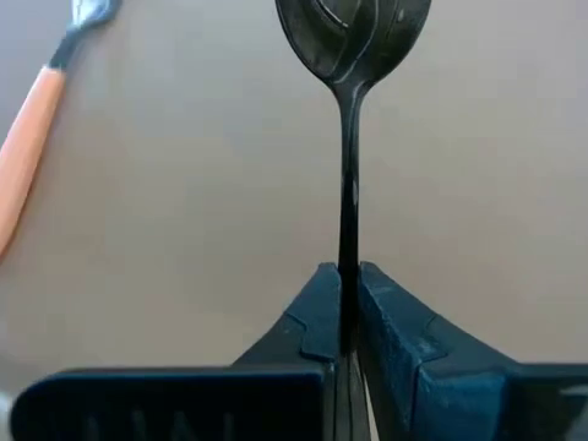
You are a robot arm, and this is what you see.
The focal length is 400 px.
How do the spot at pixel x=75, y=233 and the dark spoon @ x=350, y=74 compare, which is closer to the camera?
The dark spoon @ x=350, y=74, by the look of it.

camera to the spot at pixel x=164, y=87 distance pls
8.6 inches or so.

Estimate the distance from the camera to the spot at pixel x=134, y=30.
The depth is 8.6 inches.

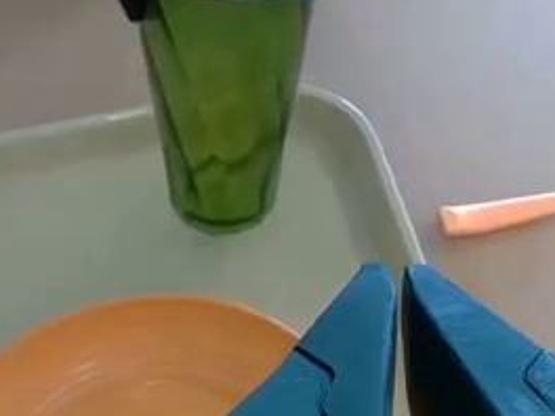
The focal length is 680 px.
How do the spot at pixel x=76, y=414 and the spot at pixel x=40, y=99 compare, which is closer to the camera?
The spot at pixel x=76, y=414, by the look of it.

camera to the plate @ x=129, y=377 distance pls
15.9 inches or so.

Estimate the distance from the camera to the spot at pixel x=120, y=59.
The depth is 22.7 inches.

